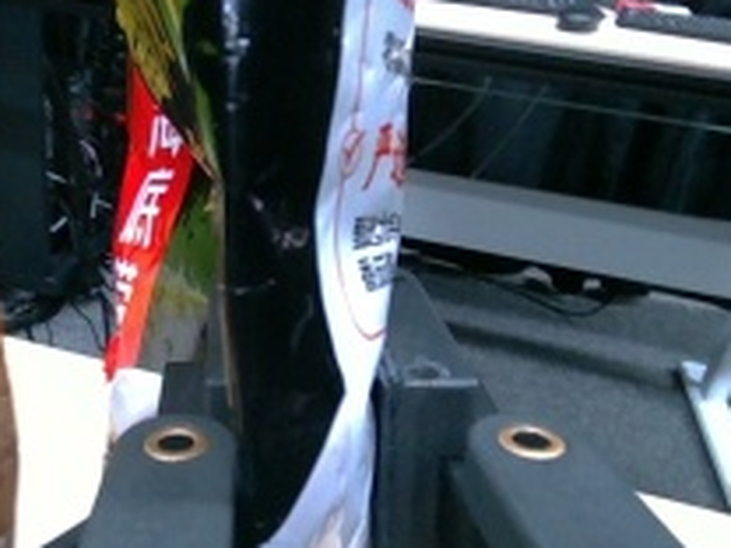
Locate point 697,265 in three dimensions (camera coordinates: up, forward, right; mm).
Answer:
(17, 1607, 637)

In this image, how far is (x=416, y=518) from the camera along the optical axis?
0.082 metres

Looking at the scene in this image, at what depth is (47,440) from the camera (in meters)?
0.344

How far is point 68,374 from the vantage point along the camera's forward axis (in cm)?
39.3

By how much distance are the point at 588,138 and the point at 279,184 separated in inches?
73.16

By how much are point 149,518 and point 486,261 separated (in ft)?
6.646

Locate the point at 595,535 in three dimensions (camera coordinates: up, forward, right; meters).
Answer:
(-0.021, 0.064, 0.018)

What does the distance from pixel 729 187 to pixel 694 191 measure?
0.232 feet

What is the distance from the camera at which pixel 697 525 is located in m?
0.378

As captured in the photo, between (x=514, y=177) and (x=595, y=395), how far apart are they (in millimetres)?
527

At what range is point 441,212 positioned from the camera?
64.44 inches

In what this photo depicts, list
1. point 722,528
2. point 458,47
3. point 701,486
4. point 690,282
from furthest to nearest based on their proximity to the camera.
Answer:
point 690,282 > point 701,486 > point 458,47 > point 722,528

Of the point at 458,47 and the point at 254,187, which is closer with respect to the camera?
the point at 254,187

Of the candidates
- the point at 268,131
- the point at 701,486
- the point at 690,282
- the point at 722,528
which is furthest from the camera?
the point at 690,282

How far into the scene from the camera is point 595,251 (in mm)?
1633

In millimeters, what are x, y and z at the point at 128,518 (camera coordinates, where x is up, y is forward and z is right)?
(-20, 60, -19)

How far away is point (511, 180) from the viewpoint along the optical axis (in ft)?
6.082

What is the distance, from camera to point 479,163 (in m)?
1.830

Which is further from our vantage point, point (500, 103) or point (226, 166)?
point (500, 103)

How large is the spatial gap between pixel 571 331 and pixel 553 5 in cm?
86.0

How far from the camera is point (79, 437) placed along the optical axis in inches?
13.87

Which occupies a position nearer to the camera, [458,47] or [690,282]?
[458,47]

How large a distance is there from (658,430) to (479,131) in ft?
2.391
